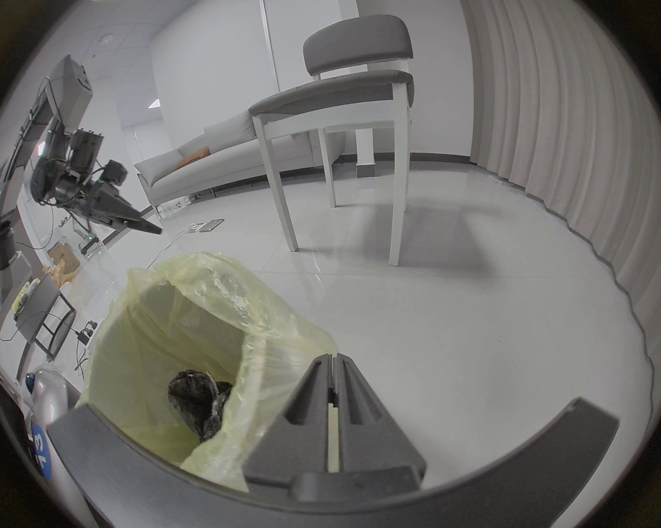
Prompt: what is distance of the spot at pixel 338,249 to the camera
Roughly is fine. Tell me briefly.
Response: 57cm.

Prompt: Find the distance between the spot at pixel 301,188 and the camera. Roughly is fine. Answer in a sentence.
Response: The spot at pixel 301,188 sits about 121cm away.

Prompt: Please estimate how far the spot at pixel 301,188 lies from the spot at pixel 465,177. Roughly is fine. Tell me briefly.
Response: 128cm or so.

